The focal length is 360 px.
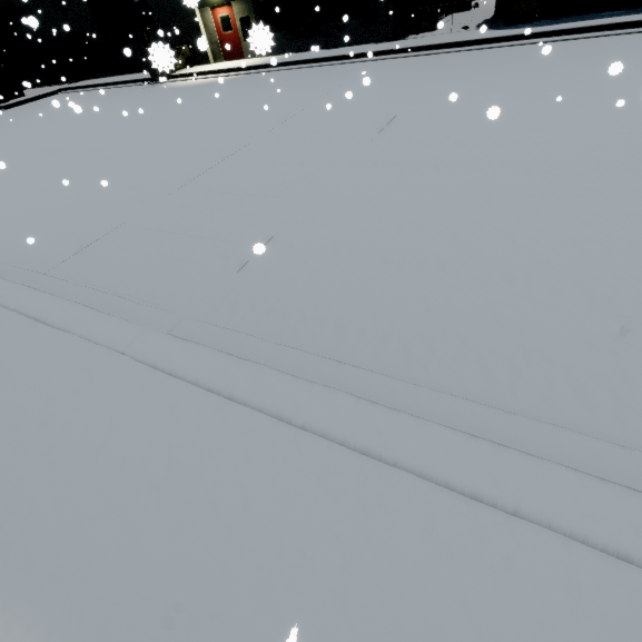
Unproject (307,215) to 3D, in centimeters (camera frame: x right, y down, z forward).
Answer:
(-20, -157, 522)

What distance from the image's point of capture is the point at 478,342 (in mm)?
3071

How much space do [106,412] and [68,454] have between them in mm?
358

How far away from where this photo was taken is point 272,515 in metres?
2.07

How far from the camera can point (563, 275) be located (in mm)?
3517

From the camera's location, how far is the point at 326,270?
4.16 meters

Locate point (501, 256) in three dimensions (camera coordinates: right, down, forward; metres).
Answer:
(1.96, -0.71, 3.88)

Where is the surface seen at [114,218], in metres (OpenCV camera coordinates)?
(-3.71, -1.84, 6.25)

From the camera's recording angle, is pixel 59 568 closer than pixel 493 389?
Yes

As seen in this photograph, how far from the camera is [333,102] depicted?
32.7 feet

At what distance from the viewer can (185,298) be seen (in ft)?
13.7

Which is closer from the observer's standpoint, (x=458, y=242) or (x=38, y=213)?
(x=458, y=242)

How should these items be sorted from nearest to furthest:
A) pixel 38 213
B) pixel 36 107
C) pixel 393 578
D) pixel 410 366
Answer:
pixel 393 578 → pixel 410 366 → pixel 38 213 → pixel 36 107

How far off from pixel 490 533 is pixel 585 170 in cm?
525

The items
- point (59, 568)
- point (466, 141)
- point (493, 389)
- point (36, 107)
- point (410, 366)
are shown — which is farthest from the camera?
point (36, 107)

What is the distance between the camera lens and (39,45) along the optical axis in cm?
2508

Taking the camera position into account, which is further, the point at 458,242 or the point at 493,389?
the point at 458,242

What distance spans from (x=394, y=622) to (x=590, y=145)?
685 cm

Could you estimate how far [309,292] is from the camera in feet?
12.8

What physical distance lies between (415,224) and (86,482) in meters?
4.25

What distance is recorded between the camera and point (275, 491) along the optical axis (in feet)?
7.12

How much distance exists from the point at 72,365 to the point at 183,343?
1.05 meters

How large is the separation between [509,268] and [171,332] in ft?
11.6
